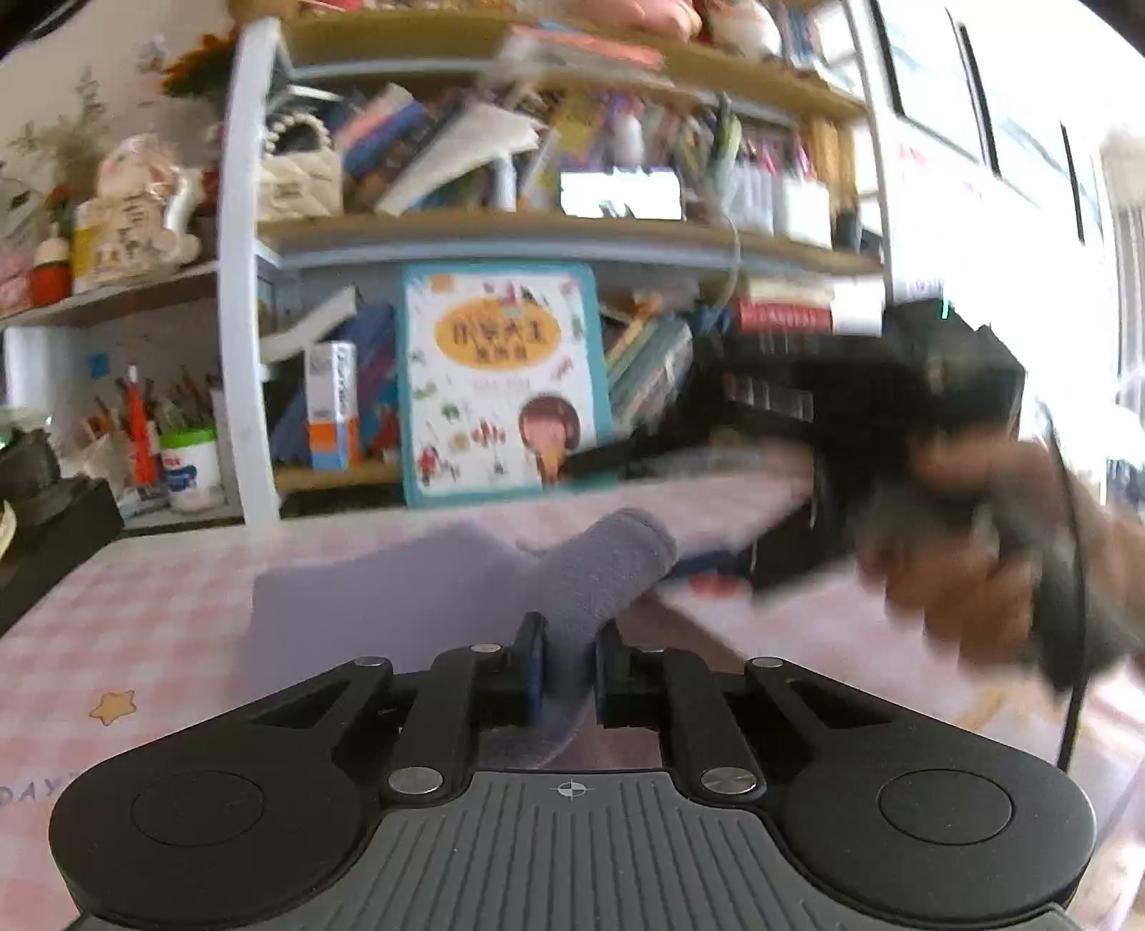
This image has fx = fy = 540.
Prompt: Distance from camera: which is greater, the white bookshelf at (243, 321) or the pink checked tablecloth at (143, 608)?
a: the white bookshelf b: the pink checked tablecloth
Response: a

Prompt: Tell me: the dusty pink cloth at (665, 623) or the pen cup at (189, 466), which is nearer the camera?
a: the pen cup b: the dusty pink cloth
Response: b

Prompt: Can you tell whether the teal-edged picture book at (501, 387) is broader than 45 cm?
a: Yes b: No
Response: b

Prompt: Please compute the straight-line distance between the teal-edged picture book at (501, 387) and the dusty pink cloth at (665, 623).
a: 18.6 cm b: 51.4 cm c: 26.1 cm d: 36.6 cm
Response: d

